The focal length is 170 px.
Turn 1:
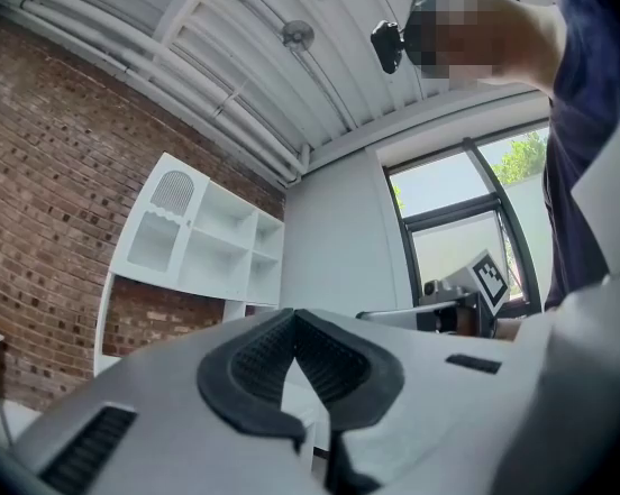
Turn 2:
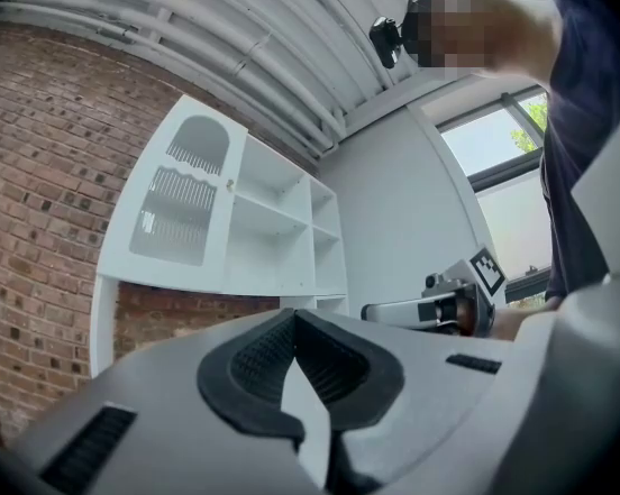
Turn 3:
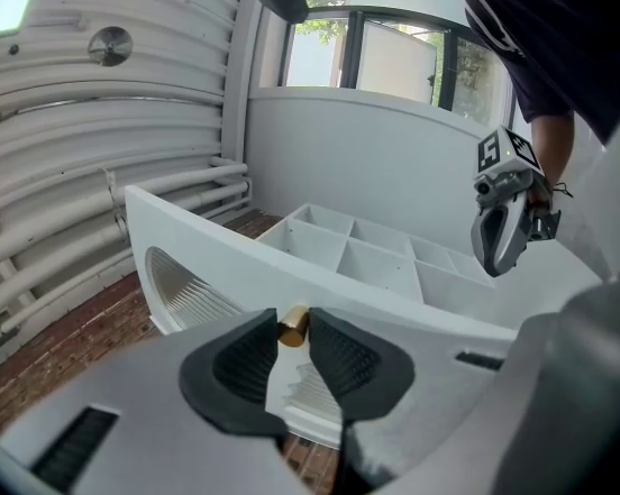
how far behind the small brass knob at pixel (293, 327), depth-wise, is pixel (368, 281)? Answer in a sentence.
The range offset of pixel (368, 281) beyond the small brass knob at pixel (293, 327) is 74.6 cm.
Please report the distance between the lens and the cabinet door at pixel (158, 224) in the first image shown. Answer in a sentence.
The distance between the lens and the cabinet door at pixel (158, 224) in the first image shown is 64.9 cm.
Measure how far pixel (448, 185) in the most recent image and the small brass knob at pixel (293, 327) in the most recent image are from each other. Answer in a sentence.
Taking depth into account, pixel (448, 185) in the most recent image and the small brass knob at pixel (293, 327) in the most recent image are 139.0 cm apart.
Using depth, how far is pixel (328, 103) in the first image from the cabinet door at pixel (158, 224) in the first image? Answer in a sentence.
The distance separating pixel (328, 103) in the first image and the cabinet door at pixel (158, 224) in the first image is roughly 168.2 cm.
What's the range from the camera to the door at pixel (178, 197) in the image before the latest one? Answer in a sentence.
The distance from the camera to the door at pixel (178, 197) in the image before the latest one is 38.9 cm.
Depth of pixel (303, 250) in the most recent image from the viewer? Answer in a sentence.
The camera sees pixel (303, 250) in the most recent image at a depth of 90.1 cm.
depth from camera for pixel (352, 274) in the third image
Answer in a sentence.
The camera is separated from pixel (352, 274) in the third image by 86.2 cm.
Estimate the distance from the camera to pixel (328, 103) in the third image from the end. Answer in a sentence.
Along the camera's viewing axis, pixel (328, 103) in the third image from the end is 126.8 cm out.
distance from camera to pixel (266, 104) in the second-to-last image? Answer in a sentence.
The image puts pixel (266, 104) in the second-to-last image at a depth of 97.7 cm.
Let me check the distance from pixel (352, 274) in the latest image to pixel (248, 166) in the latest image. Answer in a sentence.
The Euclidean distance from pixel (352, 274) in the latest image to pixel (248, 166) in the latest image measures 133.5 cm.
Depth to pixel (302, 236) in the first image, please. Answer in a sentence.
Measured from the camera, pixel (302, 236) in the first image is 164.1 cm away.
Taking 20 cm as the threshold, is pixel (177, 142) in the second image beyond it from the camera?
Yes.
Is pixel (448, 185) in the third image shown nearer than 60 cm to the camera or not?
No.
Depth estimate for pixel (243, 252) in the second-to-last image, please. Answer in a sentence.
The z-distance from the camera to pixel (243, 252) in the second-to-last image is 75.7 cm.
